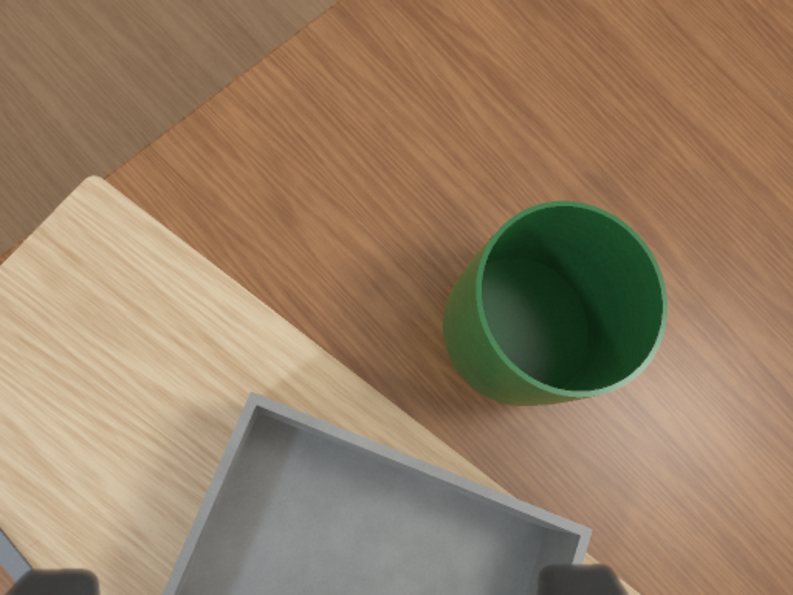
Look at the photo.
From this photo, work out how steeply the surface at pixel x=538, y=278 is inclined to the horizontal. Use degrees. 0
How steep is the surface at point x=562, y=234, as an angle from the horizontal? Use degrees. 89
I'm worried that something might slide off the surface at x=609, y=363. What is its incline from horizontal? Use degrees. 88
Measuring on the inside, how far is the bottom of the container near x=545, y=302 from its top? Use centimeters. 9
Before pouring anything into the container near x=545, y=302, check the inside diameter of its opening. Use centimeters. 10
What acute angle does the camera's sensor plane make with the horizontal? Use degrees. 16
